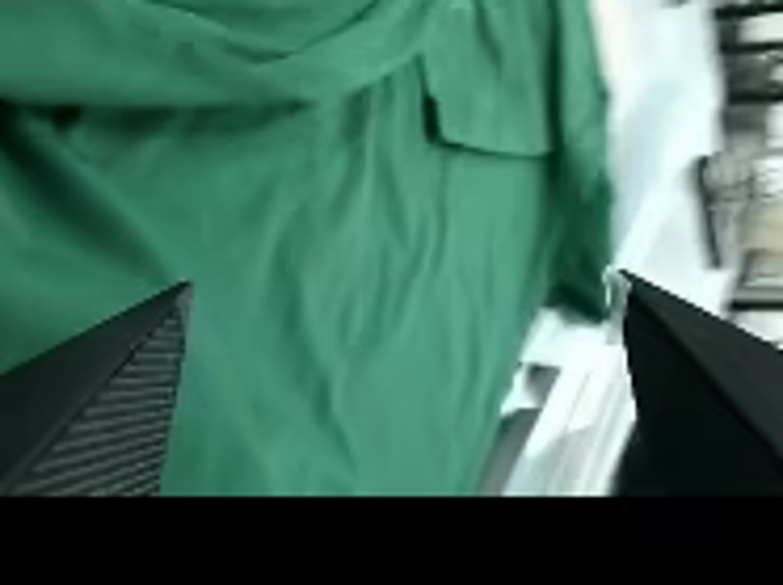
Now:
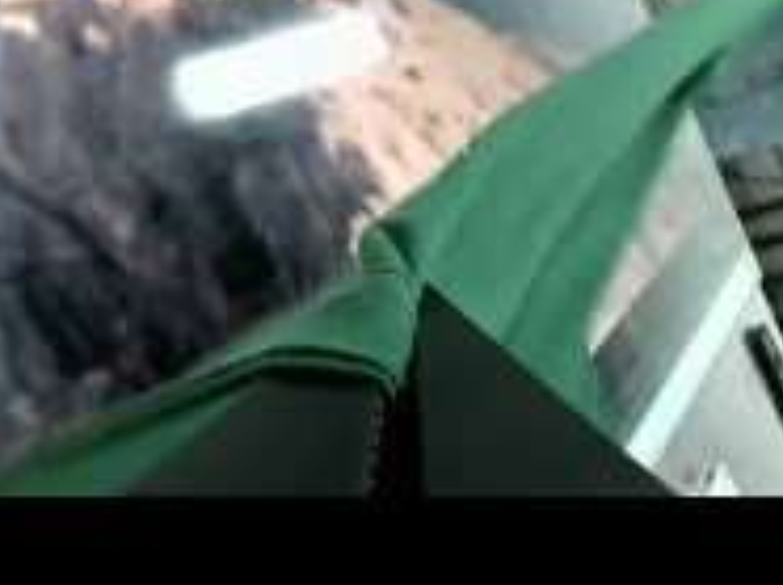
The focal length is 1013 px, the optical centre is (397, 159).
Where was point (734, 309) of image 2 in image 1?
[687, 134]
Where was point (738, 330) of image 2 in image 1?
[687, 156]
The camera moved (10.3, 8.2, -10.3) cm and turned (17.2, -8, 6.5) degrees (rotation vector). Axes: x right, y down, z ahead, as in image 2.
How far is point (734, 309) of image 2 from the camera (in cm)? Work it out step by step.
Match in image 1: (687, 134)
Lens distortion: small
Without the rotation = (687, 134) rotated by (-17.2, 8, -6.5) degrees = (874, 407)
Shift in x = 874 − 734 = 140 px
Pixels from centre = 874 − 397 = 477 px
Depth = (focal length × move right − pixels from centre × move ahead) ÷ shift = (1013 × 10.3 − 477 × (-10.3)) ÷ 140 = (10433.9 − (-4913.1)) ÷ 140 = 15347 ÷ 140 = 109.6 cm
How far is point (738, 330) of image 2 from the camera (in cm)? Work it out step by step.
Match in image 1: (687, 156)
Lens distortion: small
Without the rotation = (687, 156) rotated by (-17.2, 8, -6.5) degrees = (880, 432)
Shift in x = 880 − 738 = 142 px
Pixels from centre = 880 − 397 = 483 px
Depth = (focal length × move right − pixels from centre × move ahead) ÷ shift = (1013 × 10.3 − 483 × (-10.3)) ÷ 142 = (10433.9 − (-4974.9)) ÷ 142 = 15408.8 ÷ 142 = 108.5 cm
